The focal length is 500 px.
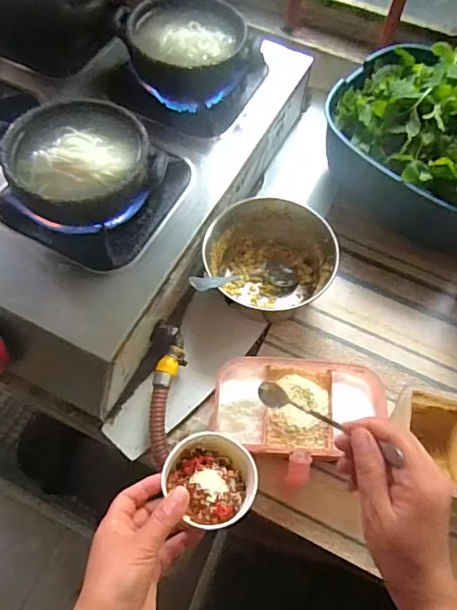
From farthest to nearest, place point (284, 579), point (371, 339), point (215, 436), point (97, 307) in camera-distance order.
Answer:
point (284, 579)
point (371, 339)
point (97, 307)
point (215, 436)

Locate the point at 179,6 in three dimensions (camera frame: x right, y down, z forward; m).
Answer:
(-0.065, -0.397, 0.653)

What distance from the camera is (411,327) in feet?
2.068

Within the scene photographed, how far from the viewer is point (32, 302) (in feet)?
1.706

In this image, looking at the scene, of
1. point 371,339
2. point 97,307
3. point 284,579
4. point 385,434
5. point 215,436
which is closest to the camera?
point 385,434

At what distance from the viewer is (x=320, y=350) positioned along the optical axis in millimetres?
608

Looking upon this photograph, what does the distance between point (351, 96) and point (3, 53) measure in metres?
0.469

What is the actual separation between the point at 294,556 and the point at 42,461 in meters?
0.568

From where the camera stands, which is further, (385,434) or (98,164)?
(98,164)

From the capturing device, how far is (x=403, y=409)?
1.650 feet

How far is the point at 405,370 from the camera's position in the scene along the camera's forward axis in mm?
601

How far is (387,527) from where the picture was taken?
1.097ft

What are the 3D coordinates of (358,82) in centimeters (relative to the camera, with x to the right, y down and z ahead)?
(18.2, -30.9, 67.9)

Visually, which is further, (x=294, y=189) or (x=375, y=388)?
(x=294, y=189)

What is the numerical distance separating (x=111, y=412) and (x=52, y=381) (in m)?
0.074

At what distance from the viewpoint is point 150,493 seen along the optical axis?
47.1 centimetres

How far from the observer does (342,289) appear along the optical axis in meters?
0.649

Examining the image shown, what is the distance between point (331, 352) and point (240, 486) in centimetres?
20.5

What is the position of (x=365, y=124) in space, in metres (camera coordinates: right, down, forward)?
(0.179, -0.235, 0.637)

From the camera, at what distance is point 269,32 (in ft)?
2.572

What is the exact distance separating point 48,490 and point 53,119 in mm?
791

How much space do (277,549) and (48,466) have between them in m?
0.518
